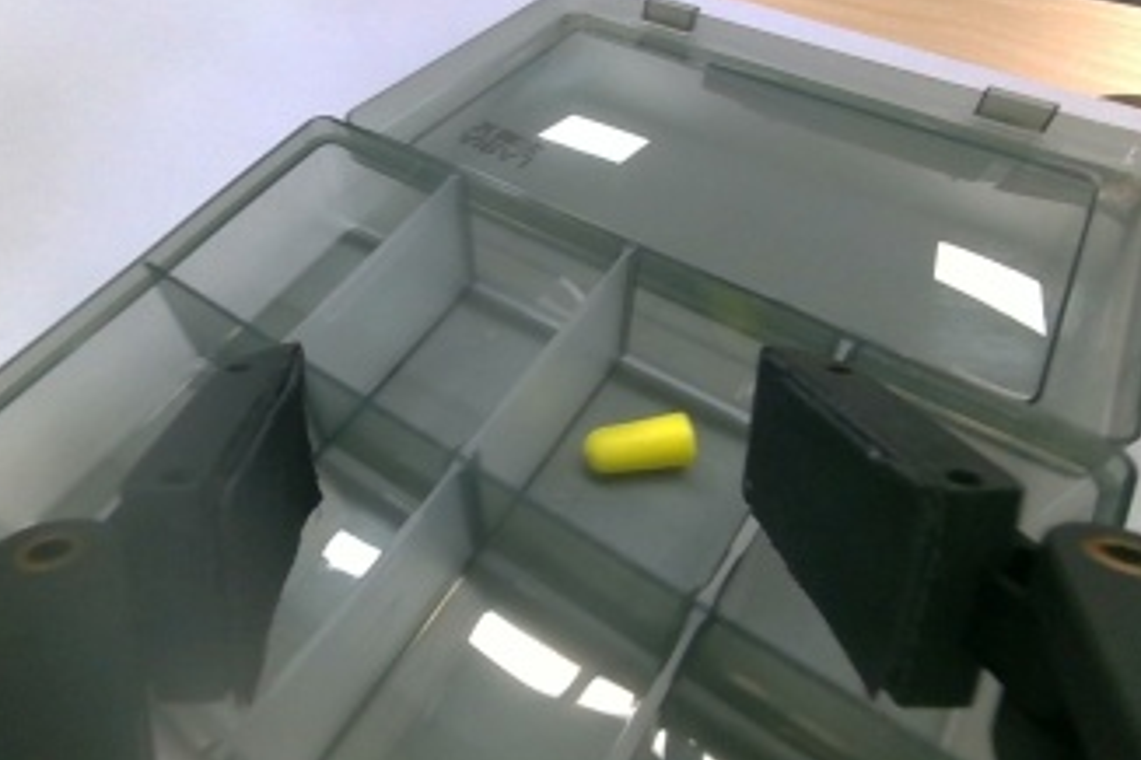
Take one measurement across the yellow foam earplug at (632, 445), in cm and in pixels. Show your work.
True span ≈ 2.4 cm
Endpoints: (585, 450), (693, 439)
Span in pixels = √((693 − 585)² + (450 − 439)²) = 109 px
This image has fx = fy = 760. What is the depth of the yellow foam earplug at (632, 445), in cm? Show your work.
Distance = focal length × true span / span in pixels = 760 × 2.4 / 109 = 16.7 cm
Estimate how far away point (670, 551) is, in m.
0.168
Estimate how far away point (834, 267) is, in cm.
21.3
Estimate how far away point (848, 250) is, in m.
0.217
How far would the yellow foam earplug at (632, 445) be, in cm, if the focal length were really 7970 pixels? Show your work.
Distance = focal length × true span / span in pixels = 7970 × 2.4 / 109 = 175.5 cm
